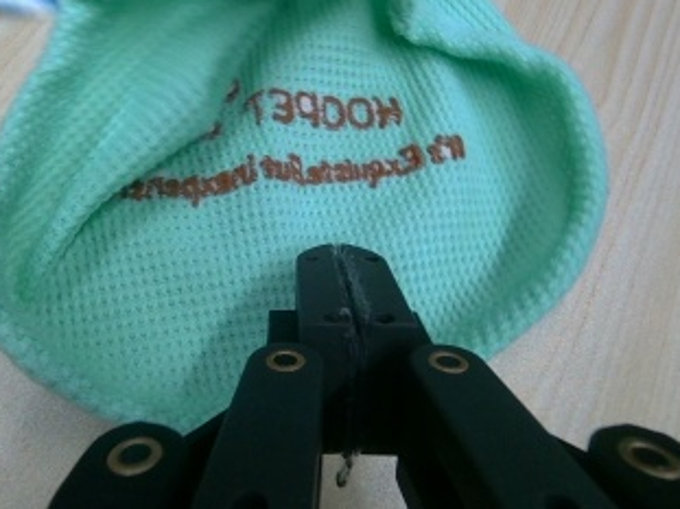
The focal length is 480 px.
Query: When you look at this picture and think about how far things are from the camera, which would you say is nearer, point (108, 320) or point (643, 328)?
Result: point (108, 320)
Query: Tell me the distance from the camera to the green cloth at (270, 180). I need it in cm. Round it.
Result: 10
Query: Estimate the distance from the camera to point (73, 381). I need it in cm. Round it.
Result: 8
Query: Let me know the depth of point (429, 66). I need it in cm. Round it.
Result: 12
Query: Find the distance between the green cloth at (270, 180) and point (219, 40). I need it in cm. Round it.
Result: 4
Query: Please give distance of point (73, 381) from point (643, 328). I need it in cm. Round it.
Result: 14
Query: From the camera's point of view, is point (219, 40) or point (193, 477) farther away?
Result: point (219, 40)
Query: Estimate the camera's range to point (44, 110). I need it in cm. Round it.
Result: 9
